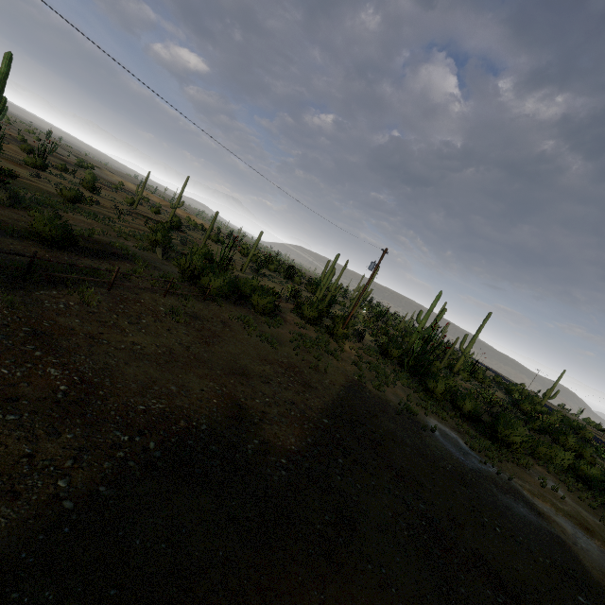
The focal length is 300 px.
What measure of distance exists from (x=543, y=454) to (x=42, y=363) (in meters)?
27.6

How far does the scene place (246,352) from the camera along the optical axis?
12.4 metres

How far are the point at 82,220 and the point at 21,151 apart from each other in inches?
2136

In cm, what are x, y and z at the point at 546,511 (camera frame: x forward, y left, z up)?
(1240, -1002, -858)

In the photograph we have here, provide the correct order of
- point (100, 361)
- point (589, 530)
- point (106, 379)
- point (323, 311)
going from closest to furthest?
point (106, 379)
point (100, 361)
point (589, 530)
point (323, 311)

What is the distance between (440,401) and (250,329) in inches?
573

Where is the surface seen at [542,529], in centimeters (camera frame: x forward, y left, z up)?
(1048, -830, -787)

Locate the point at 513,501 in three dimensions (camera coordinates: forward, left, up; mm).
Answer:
(11602, -8103, -7632)

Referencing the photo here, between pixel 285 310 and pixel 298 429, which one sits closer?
pixel 298 429

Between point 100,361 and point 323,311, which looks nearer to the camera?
point 100,361

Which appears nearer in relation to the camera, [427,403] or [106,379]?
[106,379]

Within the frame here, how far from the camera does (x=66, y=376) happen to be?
5988 mm

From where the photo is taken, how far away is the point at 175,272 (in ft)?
62.0

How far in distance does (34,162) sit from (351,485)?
57.7 meters

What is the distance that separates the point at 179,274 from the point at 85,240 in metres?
5.23

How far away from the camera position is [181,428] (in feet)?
20.1

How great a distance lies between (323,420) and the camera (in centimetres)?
995

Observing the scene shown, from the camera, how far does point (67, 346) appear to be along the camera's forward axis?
23.1ft

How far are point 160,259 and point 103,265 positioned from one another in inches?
346

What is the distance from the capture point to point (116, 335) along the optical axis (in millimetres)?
8562

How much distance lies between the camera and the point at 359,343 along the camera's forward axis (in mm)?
27688

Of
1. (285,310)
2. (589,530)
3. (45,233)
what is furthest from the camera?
(285,310)

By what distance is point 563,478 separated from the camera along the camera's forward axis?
18.1 metres
